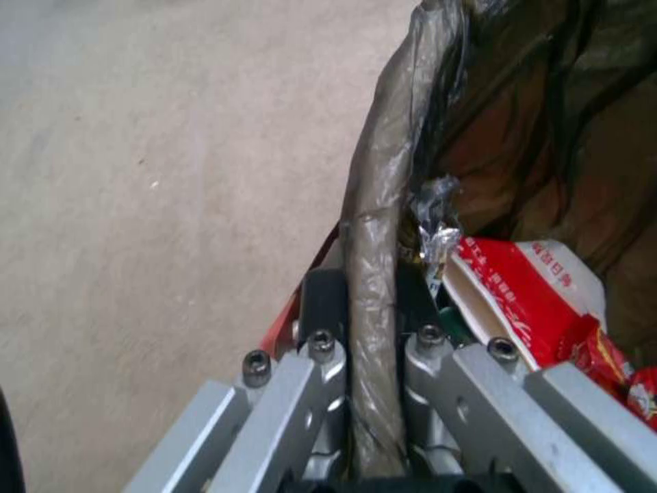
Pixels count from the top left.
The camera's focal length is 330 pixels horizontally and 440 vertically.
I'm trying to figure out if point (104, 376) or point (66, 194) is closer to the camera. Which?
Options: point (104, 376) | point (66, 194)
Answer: point (104, 376)
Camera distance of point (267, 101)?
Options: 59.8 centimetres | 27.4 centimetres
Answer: 59.8 centimetres
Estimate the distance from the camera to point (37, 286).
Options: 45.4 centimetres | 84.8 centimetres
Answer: 45.4 centimetres
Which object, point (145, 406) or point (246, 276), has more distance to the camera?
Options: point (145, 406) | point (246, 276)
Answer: point (246, 276)
